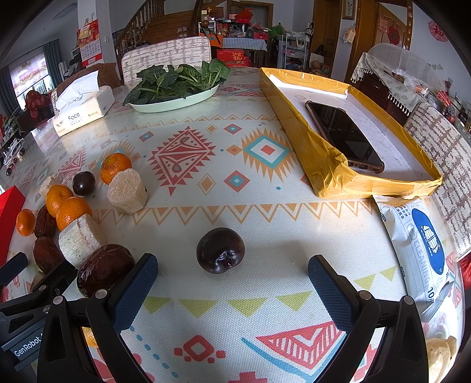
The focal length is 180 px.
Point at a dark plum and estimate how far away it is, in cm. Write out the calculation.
Position in the image: (221, 250)
Opposite edges: (197, 262), (241, 238)
Apparent span = √((241 − 197)² + (262 − 238)²) = 50 px
Physical span ≈ 2.9 cm
Distance = focal length × physical span ÷ apparent span = 180 × 2.9 ÷ 50 = 10.4 cm
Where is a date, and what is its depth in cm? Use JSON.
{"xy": [103, 270], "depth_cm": 8.1}
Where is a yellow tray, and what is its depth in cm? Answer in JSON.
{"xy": [318, 159], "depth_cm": 13.3}
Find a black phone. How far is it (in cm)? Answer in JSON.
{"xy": [344, 135], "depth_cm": 18.9}
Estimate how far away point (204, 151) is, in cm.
18.1
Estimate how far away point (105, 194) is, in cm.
14.9
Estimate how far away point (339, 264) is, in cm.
11.0
